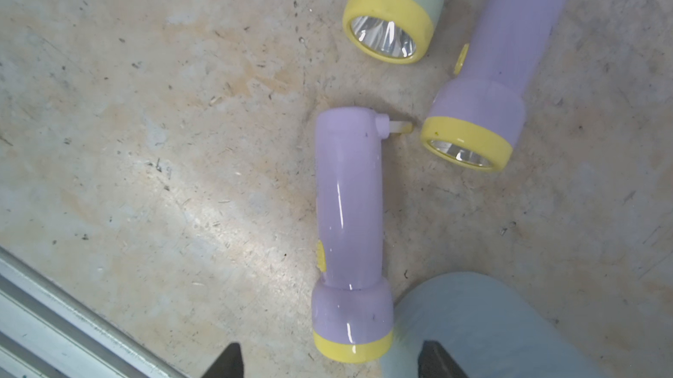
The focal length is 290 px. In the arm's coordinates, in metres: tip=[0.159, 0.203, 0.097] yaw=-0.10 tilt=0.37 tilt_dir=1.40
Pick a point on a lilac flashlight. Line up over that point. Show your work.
Lilac flashlight: at (350, 293)
Going straight down, the gripper lands at: (334, 280)
Error right in the image ≈ 0.008 m
Error up in the image ≈ -0.005 m
Image right, in the arm's axes = (cos(yaw), sin(yaw)) = (cos(-0.10), sin(-0.10)) = (0.995, -0.100)
Image up, in the arm's axes = (-sin(yaw), cos(yaw)) = (0.100, 0.995)
Move = error right × image right + error up × image up = 0.008 × (0.995, -0.100) + (-0.005) × (0.100, 0.995) = (0.007, -0.006) m
New position = tip + move = (0.159, 0.203) + (0.007, -0.006) = (0.166, 0.197) m
Length of the move = √(0.007² + (-0.006)²) = 0.009 m
Lined up already (within 0.02 m)? 0.009 < 0.02, so yes
